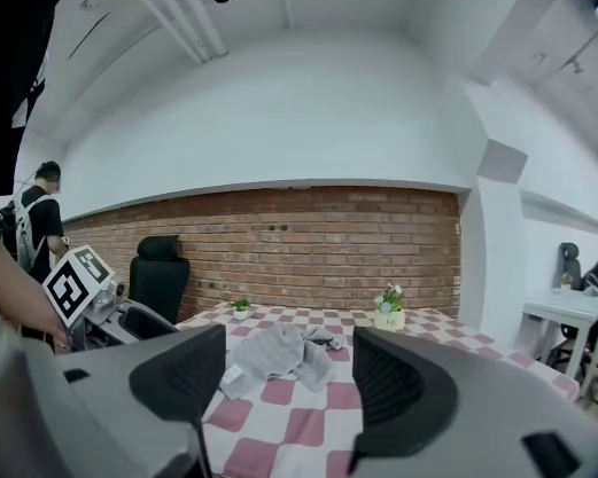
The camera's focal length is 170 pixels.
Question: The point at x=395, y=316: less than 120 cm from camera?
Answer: Yes

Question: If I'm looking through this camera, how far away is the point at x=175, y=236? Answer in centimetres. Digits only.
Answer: 96.2

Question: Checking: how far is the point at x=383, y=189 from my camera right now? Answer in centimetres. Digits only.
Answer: 93.2

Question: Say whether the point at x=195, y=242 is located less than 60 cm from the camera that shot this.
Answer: No

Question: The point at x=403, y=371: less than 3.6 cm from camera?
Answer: No

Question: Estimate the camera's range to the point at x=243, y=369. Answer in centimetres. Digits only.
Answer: 36.9

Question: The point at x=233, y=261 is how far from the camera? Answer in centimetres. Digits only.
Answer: 99.0

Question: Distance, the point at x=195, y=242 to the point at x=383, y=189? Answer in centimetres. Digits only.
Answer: 121.0

